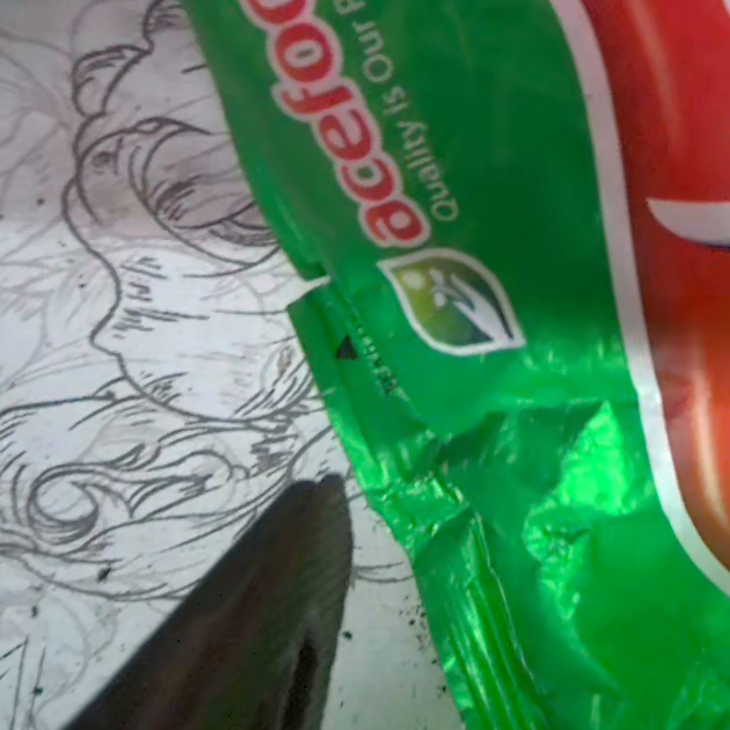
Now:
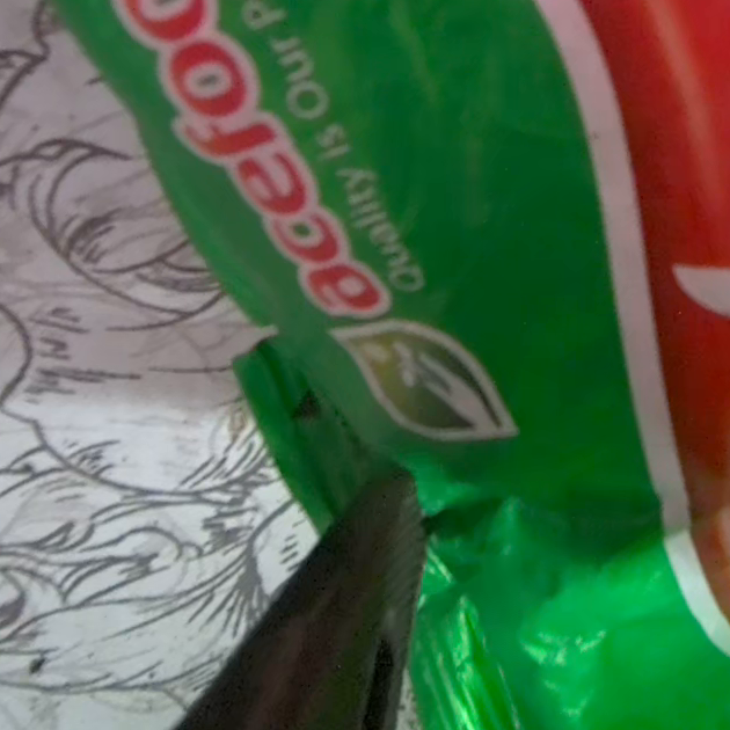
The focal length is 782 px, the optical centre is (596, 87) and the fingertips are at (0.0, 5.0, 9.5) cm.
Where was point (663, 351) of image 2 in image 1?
[639, 270]
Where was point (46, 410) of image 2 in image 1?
[129, 345]
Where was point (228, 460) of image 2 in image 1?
[275, 392]
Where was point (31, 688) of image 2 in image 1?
[97, 596]
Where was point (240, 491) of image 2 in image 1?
[284, 420]
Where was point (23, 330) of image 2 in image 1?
[115, 276]
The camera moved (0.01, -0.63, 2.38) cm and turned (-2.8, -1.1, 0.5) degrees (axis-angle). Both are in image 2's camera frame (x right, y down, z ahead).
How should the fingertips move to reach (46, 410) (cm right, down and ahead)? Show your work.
In image 1: (129, 345)
Lens distortion: small
Corrected for the turn = (129, 345) rotated by (2.8, 1.1, -0.5) degrees = (158, 305)
Shift in x = 158 - 46 = 112 px
Pixels from centre = 158 - 596 = -438 px
Depth = (focal length * move right - pixels from centre * move ahead) / shift = (782 * 0.01 - (-438) * 2.38) / 112 = (7.82 - (-1042.44)) / 112 = 1050.26 / 112 = 9.4 cm
Right of the camera ~ -6.6 cm
Down from the camera ~ 3.6 cm
From the fingertips = (right, down, depth) - fingertips = (-6.6, 3.6, 9.4) - (0.0, 5.0, 9.5) = (-6.6, -1.4, -0.1) cm
Would the fingertips close on that exact spot? no
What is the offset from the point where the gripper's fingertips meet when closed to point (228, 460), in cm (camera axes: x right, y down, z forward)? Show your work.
In image 1: (275, 392)
Lens distortion: small
Corrected for the turn = (275, 392) rotated by (2.8, 1.1, -0.5) degrees = (300, 349)
Shift in y = 349 - 460 = -111 px
Pixels from centre = 349 - 87 = 262 px
Depth = (focal length * move down - pixels from centre * move ahead) / shift = (782 * (-0.63) - 262 * 2.38) / (-111) = (-492.66 - 623.56) / (-111) = -1116.22 / (-111) = 10.1 cm
Right of the camera ~ -4.7 cm
Down from the camera ~ 4.5 cm
From the fingertips = (right, down, depth) - fingertips = (-4.7, 4.5, 10.1) - (0.0, 5.0, 9.5) = (-4.7, -0.5, 0.6) cm
Would the fingertips close on that exact spot? maybe
